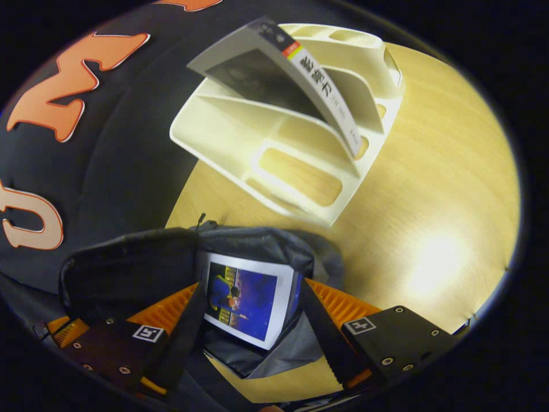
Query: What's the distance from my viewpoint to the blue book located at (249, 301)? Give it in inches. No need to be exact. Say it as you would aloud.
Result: nine inches
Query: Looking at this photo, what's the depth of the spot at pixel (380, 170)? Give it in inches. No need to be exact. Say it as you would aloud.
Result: nine inches
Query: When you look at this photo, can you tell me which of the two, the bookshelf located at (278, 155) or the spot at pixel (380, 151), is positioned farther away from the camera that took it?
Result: the bookshelf located at (278, 155)
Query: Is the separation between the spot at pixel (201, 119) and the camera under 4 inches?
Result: no
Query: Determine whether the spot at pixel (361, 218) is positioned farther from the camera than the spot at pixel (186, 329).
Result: yes
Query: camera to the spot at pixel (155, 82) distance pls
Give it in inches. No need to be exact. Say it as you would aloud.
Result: eleven inches
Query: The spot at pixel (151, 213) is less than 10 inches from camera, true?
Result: no
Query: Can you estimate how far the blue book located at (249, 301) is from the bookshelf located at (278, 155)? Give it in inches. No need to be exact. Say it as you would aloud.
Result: eleven inches
